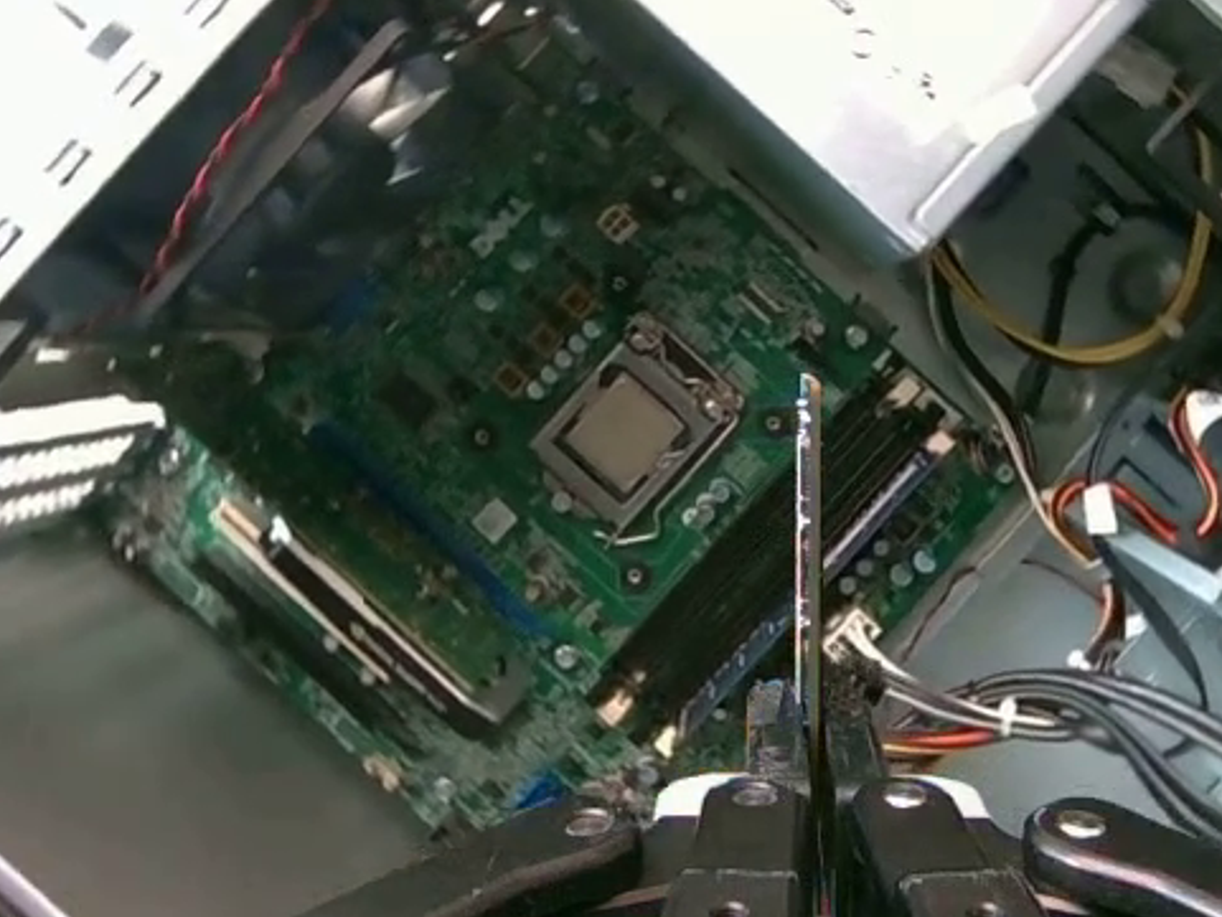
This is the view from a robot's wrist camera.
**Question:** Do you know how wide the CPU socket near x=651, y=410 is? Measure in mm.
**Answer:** About 66 millimetres.

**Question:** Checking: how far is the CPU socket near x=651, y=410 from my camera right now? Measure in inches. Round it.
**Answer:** About 14 inches.

